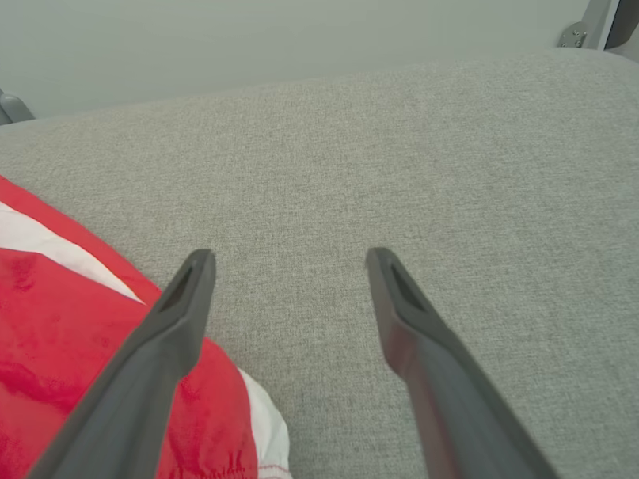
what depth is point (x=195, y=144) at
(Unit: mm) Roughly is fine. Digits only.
273
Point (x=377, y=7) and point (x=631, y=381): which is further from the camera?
point (x=377, y=7)
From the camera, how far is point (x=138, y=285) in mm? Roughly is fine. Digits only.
190
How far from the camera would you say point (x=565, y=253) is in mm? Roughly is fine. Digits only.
211
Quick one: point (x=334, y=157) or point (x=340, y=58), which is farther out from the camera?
point (x=340, y=58)
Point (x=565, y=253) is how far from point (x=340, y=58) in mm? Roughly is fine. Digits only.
455
